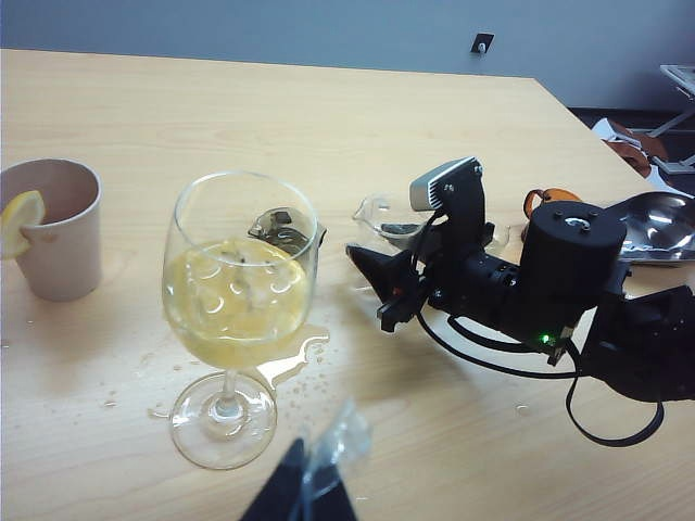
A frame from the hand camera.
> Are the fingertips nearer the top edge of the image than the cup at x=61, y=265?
No.
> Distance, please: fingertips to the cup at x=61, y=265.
Around 34.3cm, I'd say.
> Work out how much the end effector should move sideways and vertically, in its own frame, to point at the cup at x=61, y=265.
Go 21.1cm left and 10.0cm down.
